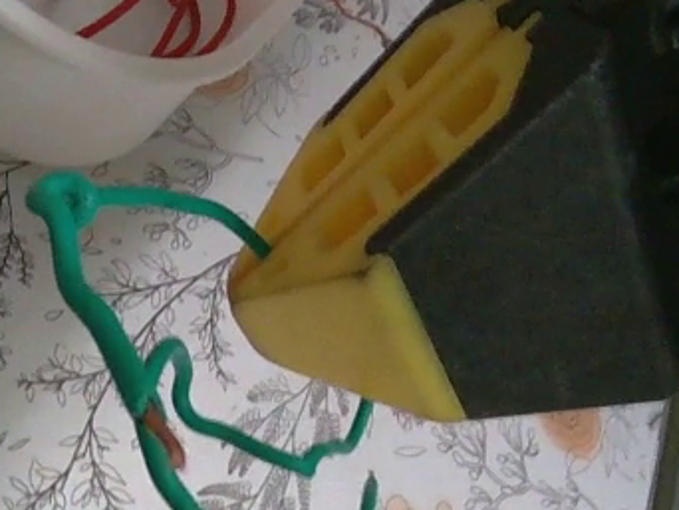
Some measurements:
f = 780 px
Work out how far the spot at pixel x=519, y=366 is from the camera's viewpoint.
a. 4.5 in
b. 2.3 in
a.
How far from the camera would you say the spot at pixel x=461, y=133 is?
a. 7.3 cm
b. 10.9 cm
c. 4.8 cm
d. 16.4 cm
b.
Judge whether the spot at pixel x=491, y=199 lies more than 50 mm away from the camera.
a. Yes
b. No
a.
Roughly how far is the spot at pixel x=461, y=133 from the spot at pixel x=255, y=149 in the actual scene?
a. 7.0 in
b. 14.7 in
a.
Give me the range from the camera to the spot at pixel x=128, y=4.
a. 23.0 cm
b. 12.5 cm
a.
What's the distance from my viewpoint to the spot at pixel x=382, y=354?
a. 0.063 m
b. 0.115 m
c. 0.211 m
b.
